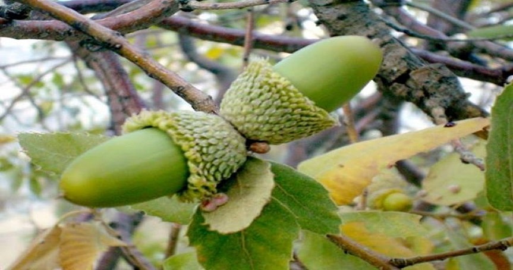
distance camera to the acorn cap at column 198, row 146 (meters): 0.240
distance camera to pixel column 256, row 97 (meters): 0.251
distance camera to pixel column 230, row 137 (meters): 0.250
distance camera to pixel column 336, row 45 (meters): 0.247
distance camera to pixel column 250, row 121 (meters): 0.251
